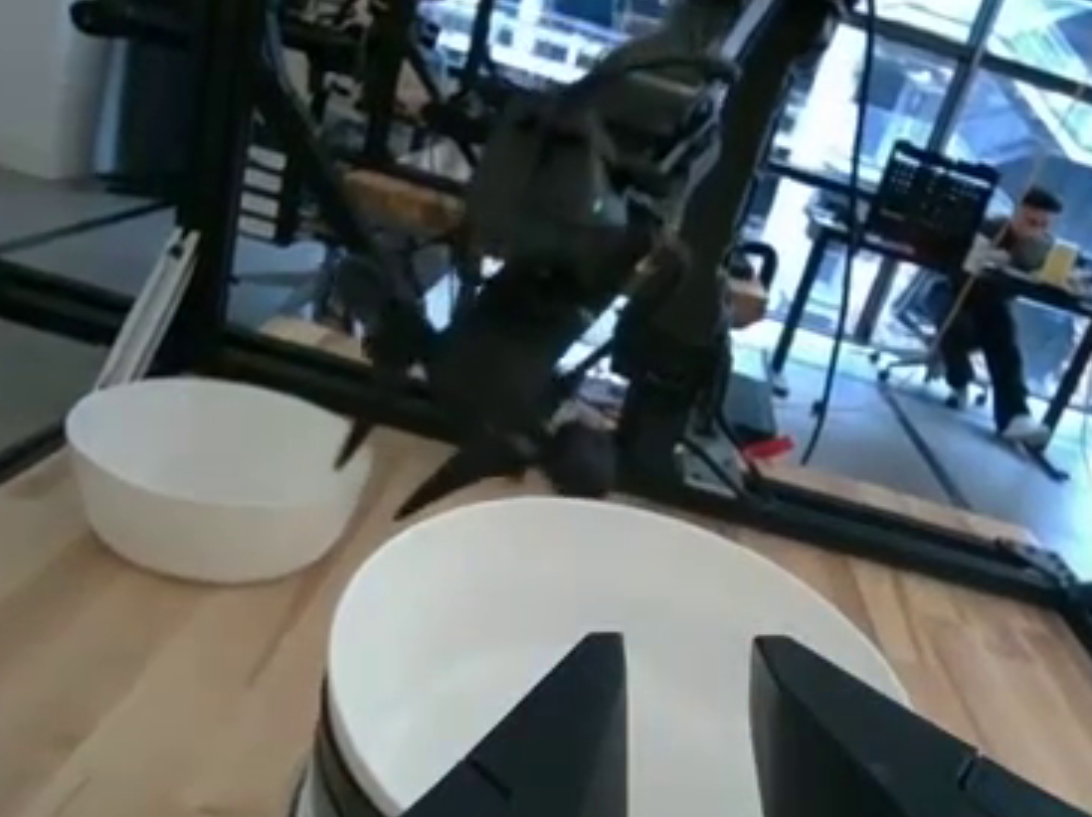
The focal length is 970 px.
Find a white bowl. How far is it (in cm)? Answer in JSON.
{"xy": [210, 457], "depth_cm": 58.0}
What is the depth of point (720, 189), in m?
0.68
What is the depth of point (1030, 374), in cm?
458.4
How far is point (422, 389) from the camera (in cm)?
78.8
